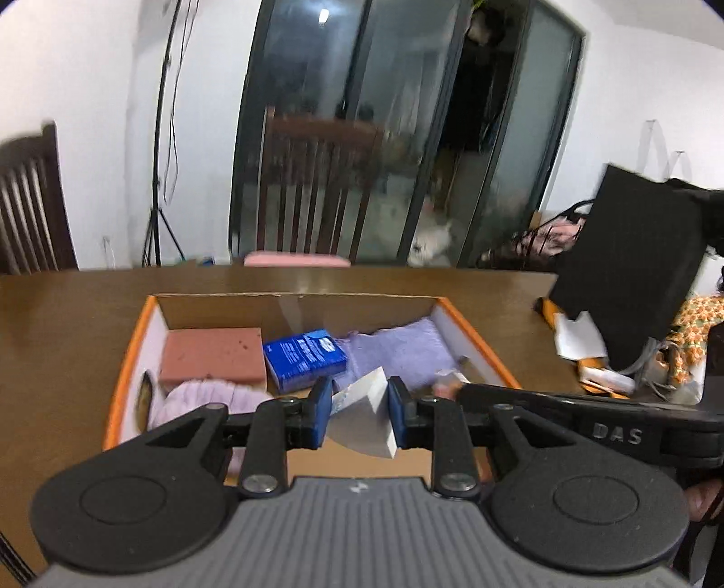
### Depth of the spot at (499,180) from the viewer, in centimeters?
221.5

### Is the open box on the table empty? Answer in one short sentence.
No, the open box has several items in it.

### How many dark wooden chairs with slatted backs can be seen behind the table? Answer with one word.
Two

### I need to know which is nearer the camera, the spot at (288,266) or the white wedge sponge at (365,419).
white wedge sponge at (365,419)

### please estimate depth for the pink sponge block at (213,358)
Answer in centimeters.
28.6

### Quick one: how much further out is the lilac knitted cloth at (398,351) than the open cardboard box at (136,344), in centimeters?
12.6

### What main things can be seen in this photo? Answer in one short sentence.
A black gripper, a white wedge-shaped item, an open box holding a brownish-pink block, a blue pack and lilac cloth, a wooden table, slat-backed chairs and glass doors are in view.

